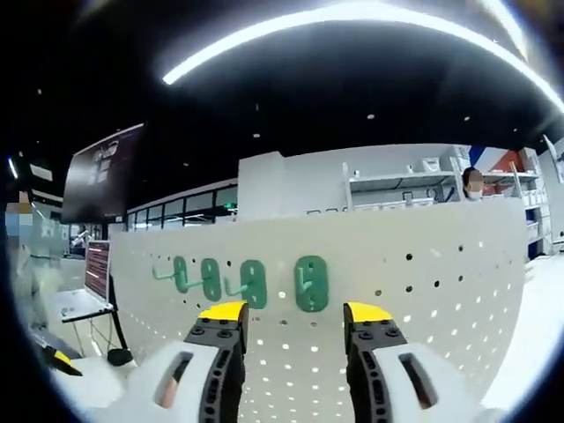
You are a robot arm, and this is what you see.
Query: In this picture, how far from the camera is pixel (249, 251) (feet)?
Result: Somewhere near 0.5 ft.
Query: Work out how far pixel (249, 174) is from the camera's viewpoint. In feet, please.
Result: Depth: 9.7 ft.
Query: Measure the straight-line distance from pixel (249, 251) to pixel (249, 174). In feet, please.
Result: I get 9.7 ft.
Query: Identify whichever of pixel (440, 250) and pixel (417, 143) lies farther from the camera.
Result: Pixel (417, 143) is more distant.
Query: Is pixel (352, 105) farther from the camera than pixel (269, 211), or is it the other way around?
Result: Probably pixel (269, 211).
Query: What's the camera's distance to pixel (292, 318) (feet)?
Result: Around 0.5 ft.
